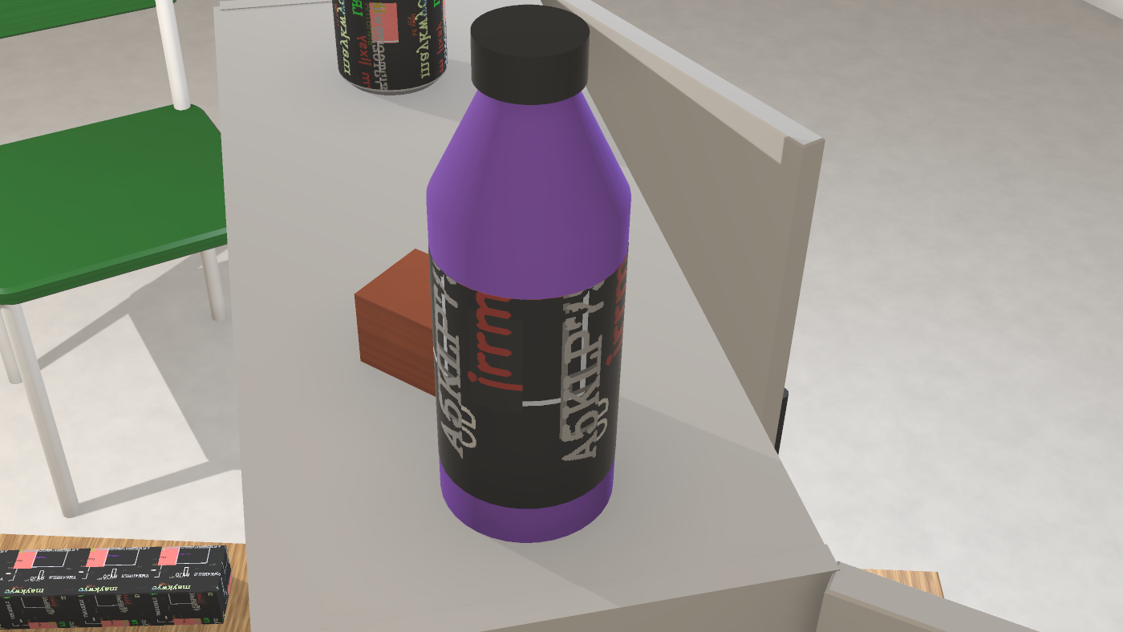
**Question:** What is the true 3D distance from the bottle at (528, 285) to the point at (518, 502)?
**Answer:** The real-world distance between the bottle at (528, 285) and the point at (518, 502) is approximately 8.1 centimeters.

**Question:** From the camera, how far is the point at (43, 529)?
**Answer:** The distance from the camera to the point at (43, 529) is 209.8 centimeters.

**Question:** Determine the distance from the point at (652, 52) to the point at (102, 564).
**Answer:** Straight-line distance, the point at (652, 52) to the point at (102, 564): 61.6 centimeters.

**Question:** what depth is the bottle at (528, 285) at
**Answer:** Relative to the camera, the bottle at (528, 285) sits at a depth of 34.2 centimeters.

**Question:** Between the point at (43, 529) and the point at (314, 133), what's the distance?
**Answer:** The real-world distance between the point at (43, 529) and the point at (314, 133) is approximately 171.7 centimeters.

**Question:** hey which is further back, the point at (198, 577) or the point at (343, 110)
**Answer:** Of the point at (198, 577) and the point at (343, 110), the camera is farther from the point at (198, 577).

**Question:** What depth does the camera see the point at (314, 133) at?
**Answer:** In this image, the depth of the point at (314, 133) is roughly 59.6 centimeters.

**Question:** Is the point at (518, 502) nearer than 70 centimeters to the camera or not? Write 1 for yes and 0 for no.
**Answer:** 1

